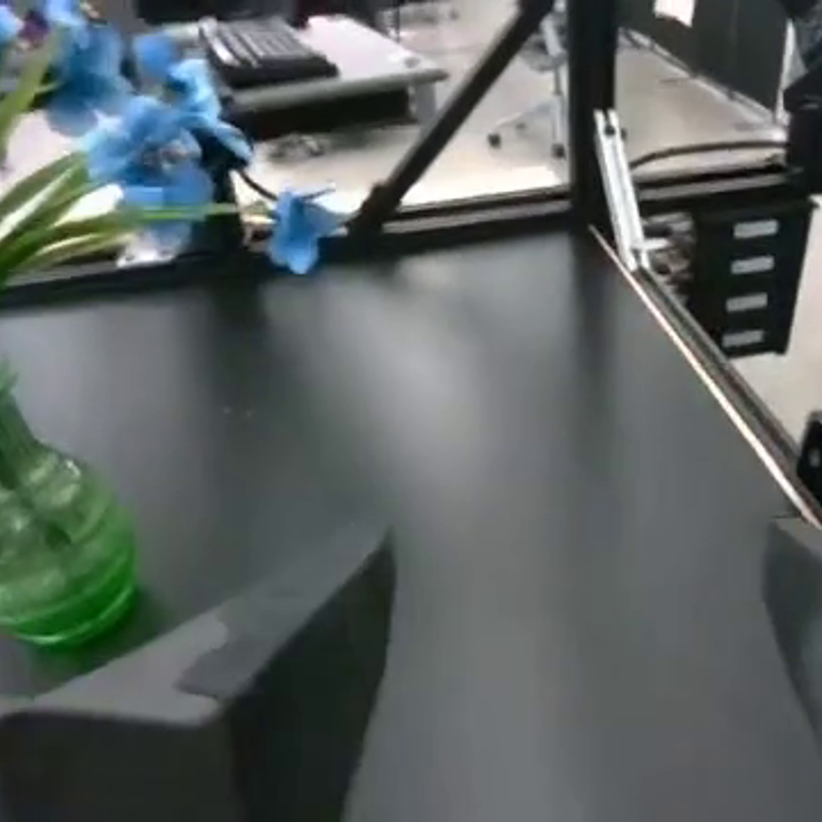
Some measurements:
### Would a rightward sideways sweep of the gripper, in the camera's view, be the direction that could clip the green vase?
a. yes b. no
b

### To move the green vase toward the frame edge it is already nearest, should the wrist yaw left or right?
a. left b. right
b

